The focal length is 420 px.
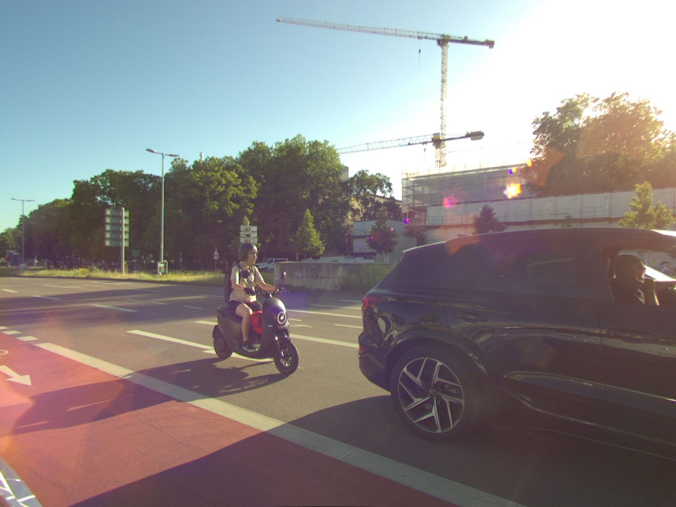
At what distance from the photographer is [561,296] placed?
9.49 ft

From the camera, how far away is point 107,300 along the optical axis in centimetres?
1548

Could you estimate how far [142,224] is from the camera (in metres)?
73.0

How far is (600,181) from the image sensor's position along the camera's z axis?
48918 mm

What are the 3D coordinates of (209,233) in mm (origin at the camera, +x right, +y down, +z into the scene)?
(-19799, -2986, 63987)

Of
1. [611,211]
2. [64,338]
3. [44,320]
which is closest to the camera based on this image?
[64,338]

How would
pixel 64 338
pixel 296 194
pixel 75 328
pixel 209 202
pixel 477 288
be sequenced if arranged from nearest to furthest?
pixel 477 288, pixel 64 338, pixel 75 328, pixel 209 202, pixel 296 194

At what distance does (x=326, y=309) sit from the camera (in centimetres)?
1189

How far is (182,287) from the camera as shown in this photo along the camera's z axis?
21.9 meters

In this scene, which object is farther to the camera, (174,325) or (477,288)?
(174,325)

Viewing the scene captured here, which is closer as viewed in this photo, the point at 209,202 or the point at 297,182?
the point at 209,202

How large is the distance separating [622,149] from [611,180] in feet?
11.4

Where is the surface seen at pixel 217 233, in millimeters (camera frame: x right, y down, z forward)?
(-17869, -2875, 61634)

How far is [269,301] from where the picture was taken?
5457mm

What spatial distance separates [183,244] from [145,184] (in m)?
17.4

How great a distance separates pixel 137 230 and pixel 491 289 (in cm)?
8341

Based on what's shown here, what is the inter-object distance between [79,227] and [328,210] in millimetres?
46915

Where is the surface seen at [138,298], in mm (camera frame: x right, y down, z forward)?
(-7672, 1687, 15950)

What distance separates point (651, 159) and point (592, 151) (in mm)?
7212

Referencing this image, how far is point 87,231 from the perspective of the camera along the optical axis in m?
78.4

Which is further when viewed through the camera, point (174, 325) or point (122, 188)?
point (122, 188)

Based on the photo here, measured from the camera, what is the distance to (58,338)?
7.89m

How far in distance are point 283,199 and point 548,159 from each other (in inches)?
1609
